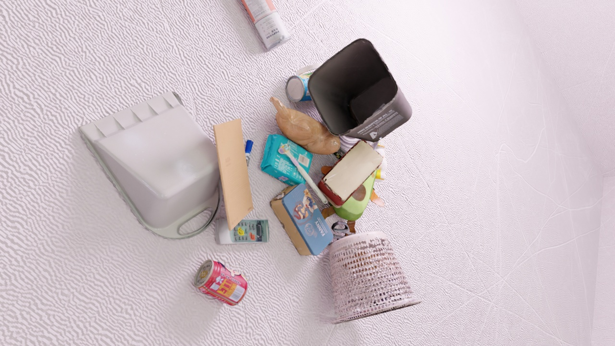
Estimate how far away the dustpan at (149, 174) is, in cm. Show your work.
Edge pixels: (126, 108), (205, 228)
Physical size across the line of sight ~ 29.2 cm
Size in the image = sqrt((205 - 126)**2 + (228 - 108)**2) = 144 px
Focal length ~ 440 px
Depth = focal length * physical size / size in the image = 440 * 29.2 / 144 = 89.2 cm
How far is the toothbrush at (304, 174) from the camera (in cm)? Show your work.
Edge pixels: (281, 145), (324, 204)
Physical size across the line of sight ~ 17.8 cm
Size in the image = sqrt((324 - 281)**2 + (204 - 145)**2) = 73 px
Depth = focal length * physical size / size in the image = 440 * 17.8 / 73 = 107.3 cm
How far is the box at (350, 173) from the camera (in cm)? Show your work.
Edge pixels: (326, 196), (374, 149)
Physical size across the line of sight ~ 17.0 cm
Size in the image = sqrt((374 - 326)**2 + (196 - 149)**2) = 67 px
Depth = focal length * physical size / size in the image = 440 * 17.0 / 67 = 111.6 cm
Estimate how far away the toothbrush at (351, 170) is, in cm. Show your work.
Edge pixels: (335, 191), (375, 151)
Physical size across the line of sight ~ 16.4 cm
Size in the image = sqrt((375 - 335)**2 + (191 - 151)**2) = 57 px
Depth = focal length * physical size / size in the image = 440 * 16.4 / 57 = 126.6 cm
